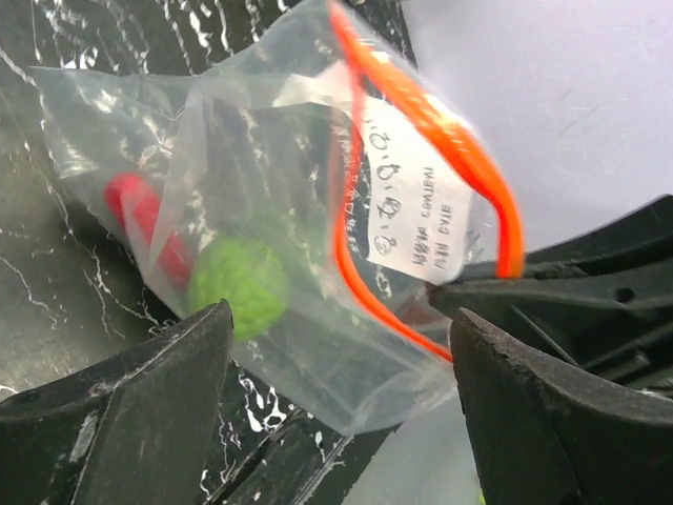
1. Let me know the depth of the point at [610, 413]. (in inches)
2.4 inches
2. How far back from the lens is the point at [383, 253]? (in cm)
20.7 centimetres
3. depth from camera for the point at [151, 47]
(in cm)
36.5 centimetres
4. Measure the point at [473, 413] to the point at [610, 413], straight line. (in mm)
60 millimetres
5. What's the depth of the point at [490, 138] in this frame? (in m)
0.745 metres
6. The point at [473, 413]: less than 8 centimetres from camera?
No
